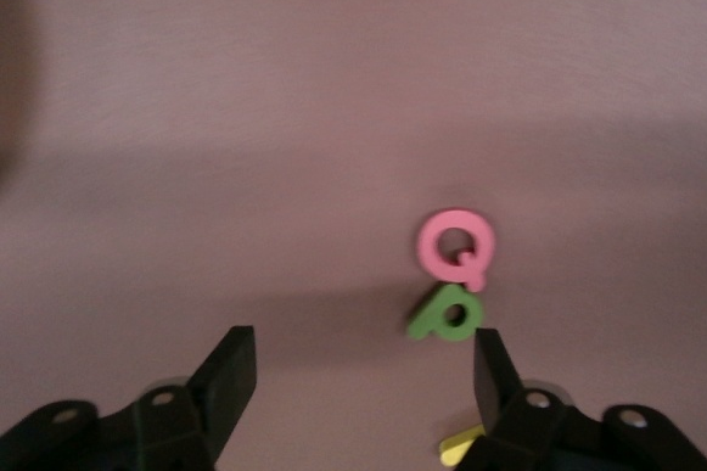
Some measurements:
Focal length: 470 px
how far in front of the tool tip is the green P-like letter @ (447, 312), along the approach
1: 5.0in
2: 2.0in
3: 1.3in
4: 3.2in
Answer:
2
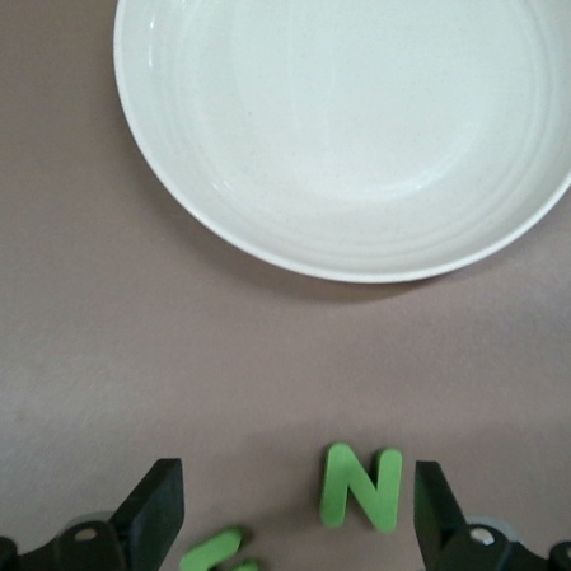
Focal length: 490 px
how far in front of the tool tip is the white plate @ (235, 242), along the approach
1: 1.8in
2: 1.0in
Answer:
2
